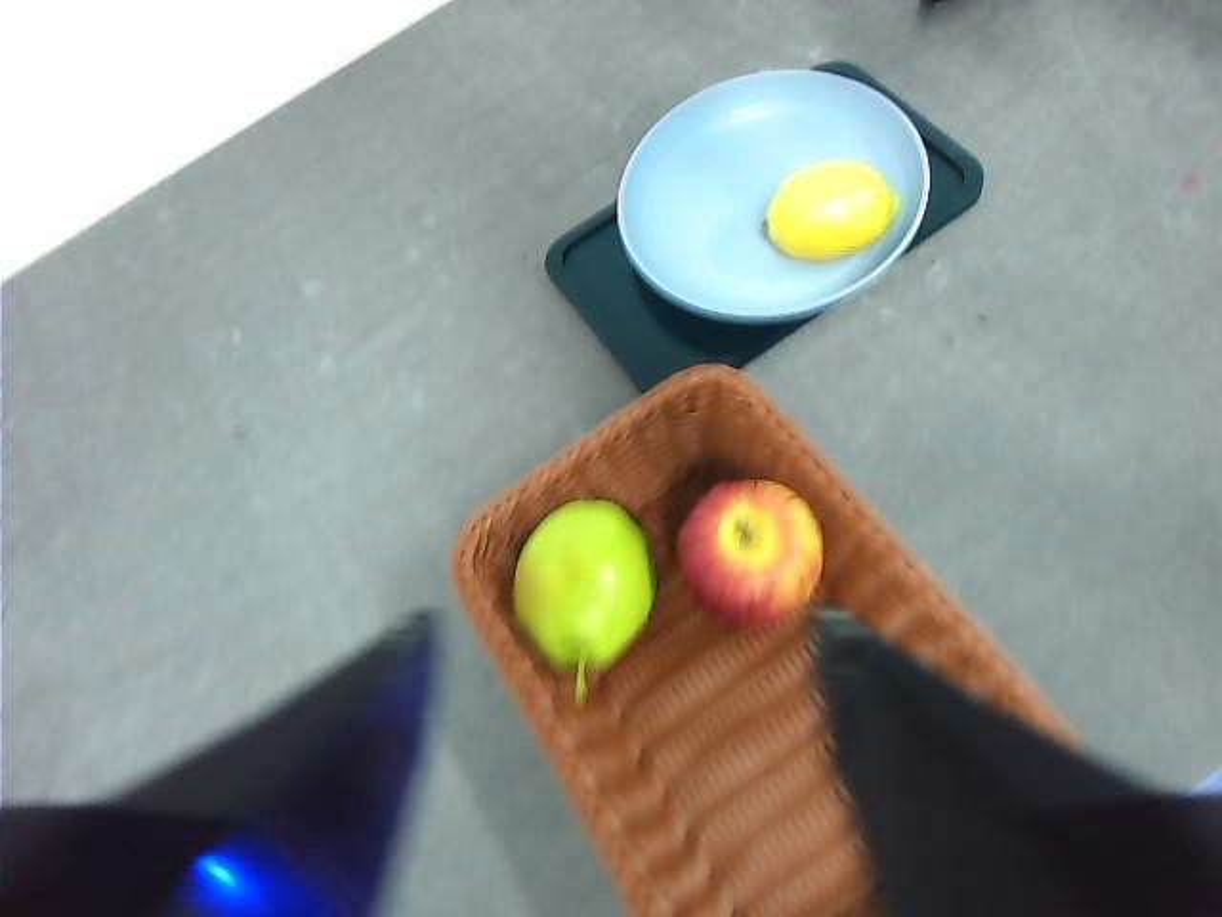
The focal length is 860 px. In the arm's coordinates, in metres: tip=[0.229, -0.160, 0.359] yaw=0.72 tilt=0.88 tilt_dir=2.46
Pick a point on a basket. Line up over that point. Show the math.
Basket: pixel (762, 767)
Where the gripper would land: (775, 849)
Offset right in the image ≈ -0.002 m
Offset up in the image ≈ 0.038 m
Image right, in the arm's axes = (cos(yaw), sin(yaw)) = (cos(0.72), sin(0.72)) = (0.752, 0.659)
Image up, in the arm's axes = (-sin(yaw), cos(yaw)) = (-0.659, 0.752)
Move = offset right × image right + offset up × image up = -0.002 × (0.752, 0.659) + 0.038 × (-0.659, 0.752) = (-0.027, 0.027) m
Goal = tip + move = (0.229, -0.160) + (-0.027, 0.027) = (0.202, -0.133) m
Length of the move = √((-0.027)² + 0.027²) = 0.038 m
Lined up to begin with (within 0.02 m)? 0.038 ≥ 0.02, so no
